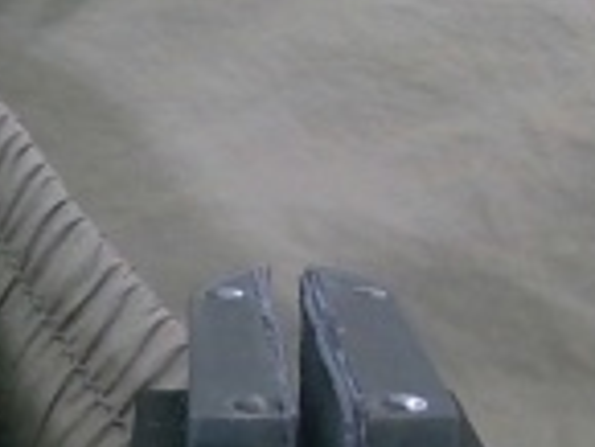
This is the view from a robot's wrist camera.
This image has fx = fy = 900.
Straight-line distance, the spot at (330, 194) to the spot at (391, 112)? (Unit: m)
That's roughly 0.022 meters.
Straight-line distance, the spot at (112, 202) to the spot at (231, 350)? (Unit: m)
That's roughly 0.097 meters.
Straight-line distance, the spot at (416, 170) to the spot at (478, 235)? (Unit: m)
That's roughly 0.023 meters.
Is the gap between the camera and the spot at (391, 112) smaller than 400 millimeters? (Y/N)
Y
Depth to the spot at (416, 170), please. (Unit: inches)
The spot at (416, 170) sits about 6.6 inches away.
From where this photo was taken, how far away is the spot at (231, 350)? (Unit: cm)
8.8 centimeters or so.
